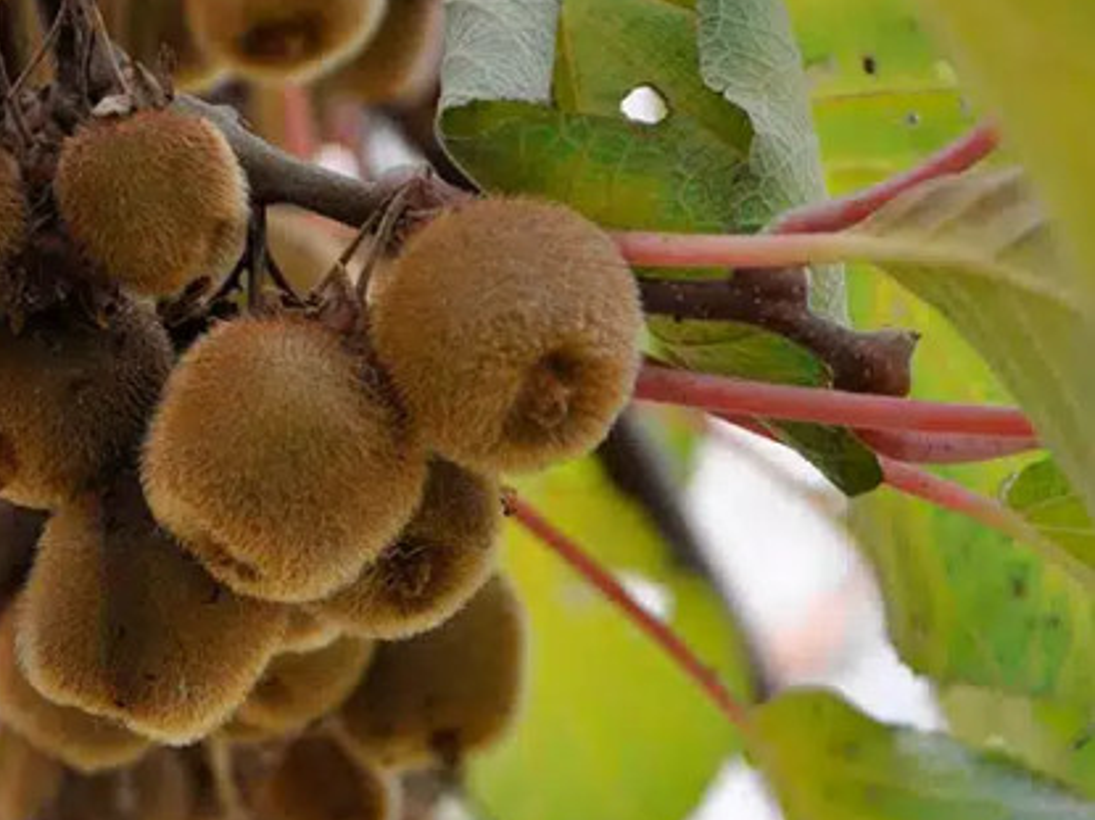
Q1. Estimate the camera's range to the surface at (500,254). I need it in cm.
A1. 58.6 cm

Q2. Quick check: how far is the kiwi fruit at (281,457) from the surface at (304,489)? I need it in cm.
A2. 0.6 cm

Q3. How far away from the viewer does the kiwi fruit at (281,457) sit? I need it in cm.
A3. 58.4 cm

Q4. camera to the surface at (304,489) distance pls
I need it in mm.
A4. 583 mm

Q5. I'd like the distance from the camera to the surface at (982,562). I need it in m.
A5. 0.815 m

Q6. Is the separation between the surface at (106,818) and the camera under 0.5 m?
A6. No

